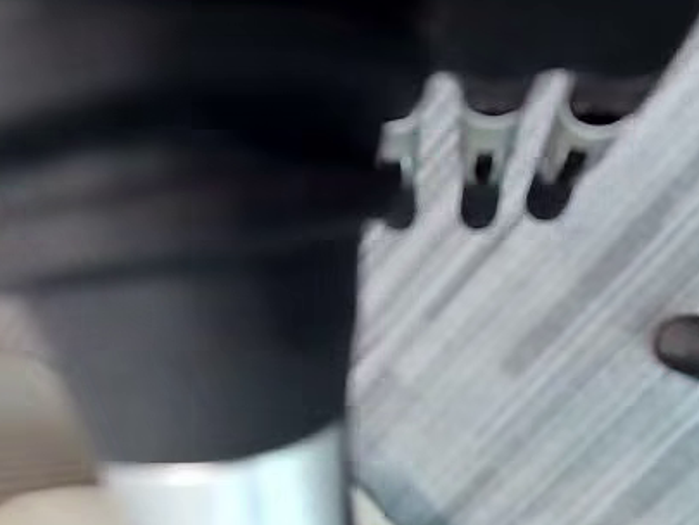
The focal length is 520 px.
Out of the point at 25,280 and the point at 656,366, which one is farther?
the point at 656,366

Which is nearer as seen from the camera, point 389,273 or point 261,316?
point 261,316

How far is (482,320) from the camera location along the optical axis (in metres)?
0.658

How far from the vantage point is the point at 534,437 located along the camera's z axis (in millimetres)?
582

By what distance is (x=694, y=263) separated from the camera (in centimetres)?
55.5

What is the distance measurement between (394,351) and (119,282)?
665mm

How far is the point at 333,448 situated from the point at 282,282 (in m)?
0.033

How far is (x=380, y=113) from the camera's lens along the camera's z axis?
0.066 meters

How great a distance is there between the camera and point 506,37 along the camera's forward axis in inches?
3.39

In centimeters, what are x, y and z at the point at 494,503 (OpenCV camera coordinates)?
(17.6, 29.2, 58.0)

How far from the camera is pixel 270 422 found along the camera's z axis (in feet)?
0.248

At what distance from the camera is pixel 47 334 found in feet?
0.221

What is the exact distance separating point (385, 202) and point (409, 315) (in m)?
0.653

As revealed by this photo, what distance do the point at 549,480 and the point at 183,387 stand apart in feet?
1.969

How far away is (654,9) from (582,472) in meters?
0.581

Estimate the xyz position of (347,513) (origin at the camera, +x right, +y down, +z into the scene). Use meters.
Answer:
(-0.001, 0.047, 0.091)

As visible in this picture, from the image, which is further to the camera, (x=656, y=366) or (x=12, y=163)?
(x=656, y=366)

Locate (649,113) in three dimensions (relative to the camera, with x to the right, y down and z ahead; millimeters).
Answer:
(367, -182, 631)

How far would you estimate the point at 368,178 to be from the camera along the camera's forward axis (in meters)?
0.066

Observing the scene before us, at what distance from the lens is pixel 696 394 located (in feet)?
1.692

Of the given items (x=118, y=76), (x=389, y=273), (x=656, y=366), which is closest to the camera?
(x=118, y=76)

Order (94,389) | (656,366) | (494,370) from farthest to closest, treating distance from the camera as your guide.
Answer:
1. (494,370)
2. (656,366)
3. (94,389)
